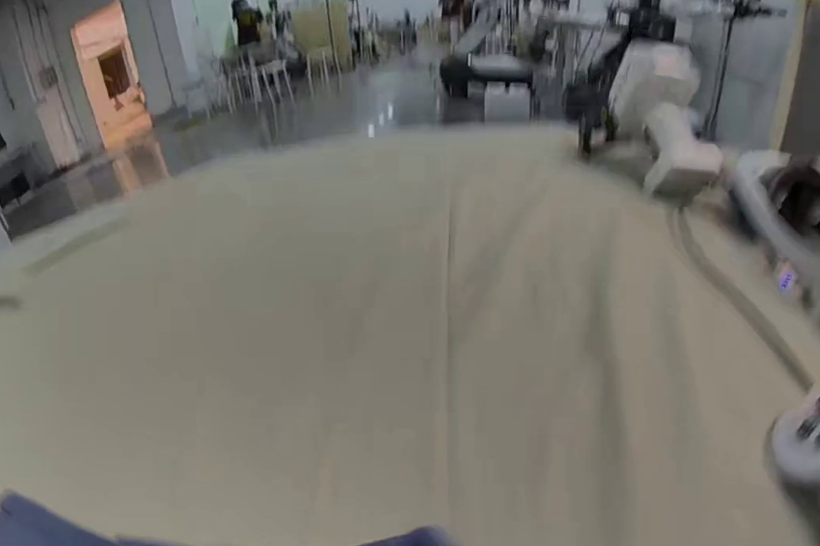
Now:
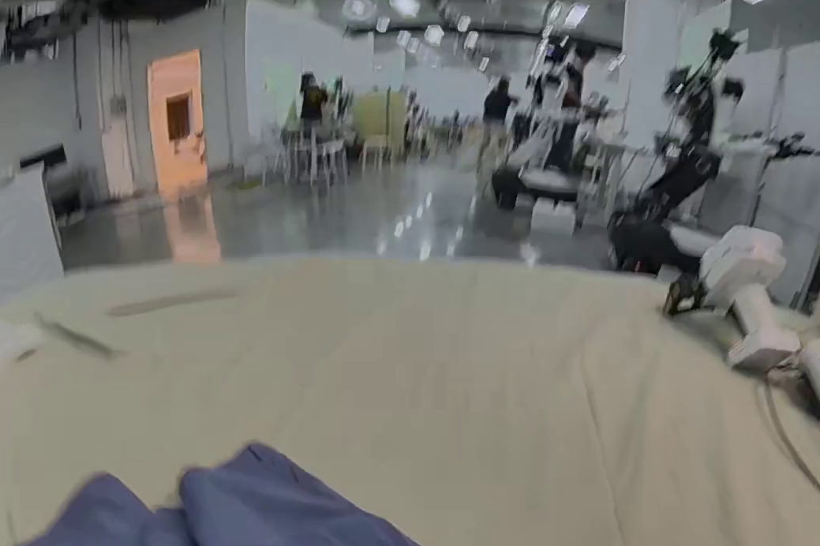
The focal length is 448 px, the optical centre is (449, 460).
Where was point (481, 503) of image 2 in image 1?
[293, 349]
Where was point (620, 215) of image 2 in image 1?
[573, 88]
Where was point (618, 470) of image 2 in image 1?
[460, 296]
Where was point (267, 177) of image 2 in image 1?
[211, 110]
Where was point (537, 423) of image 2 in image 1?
[378, 265]
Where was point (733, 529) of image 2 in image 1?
[604, 345]
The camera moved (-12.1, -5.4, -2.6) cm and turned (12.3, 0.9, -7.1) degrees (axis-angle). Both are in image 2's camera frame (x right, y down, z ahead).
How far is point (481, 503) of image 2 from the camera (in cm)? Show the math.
Match in image 1: (293, 349)
Lens distortion: too large to triangulate
Estimated depth ≈ 30.7 cm
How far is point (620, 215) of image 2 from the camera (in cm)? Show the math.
Match in image 1: (573, 88)
Lens distortion: too large to triangulate
Estimated depth ≈ 210.4 cm
